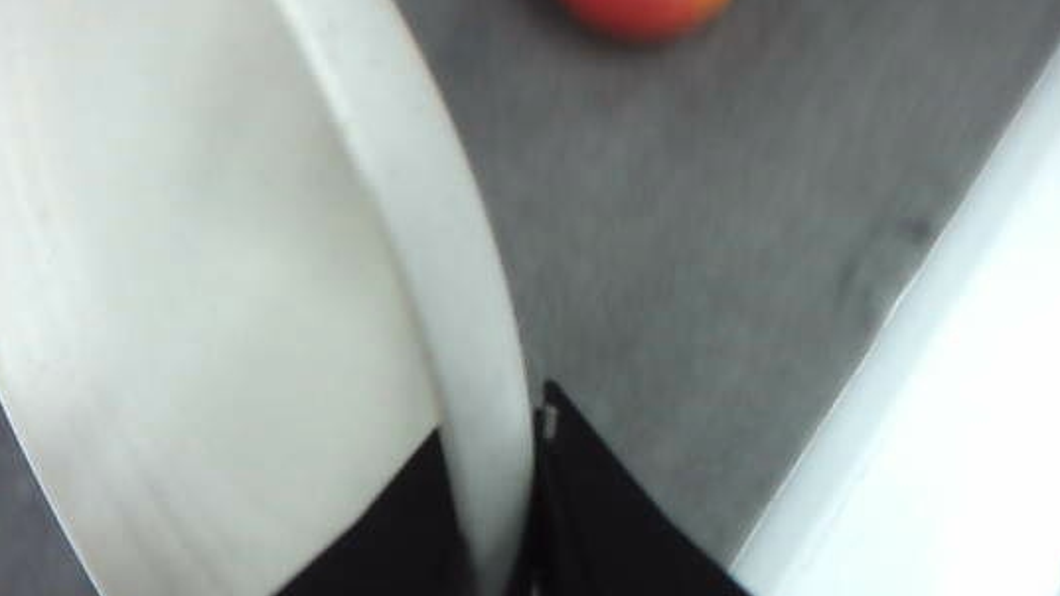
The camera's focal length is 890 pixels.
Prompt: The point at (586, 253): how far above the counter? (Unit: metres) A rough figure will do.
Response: 0.00

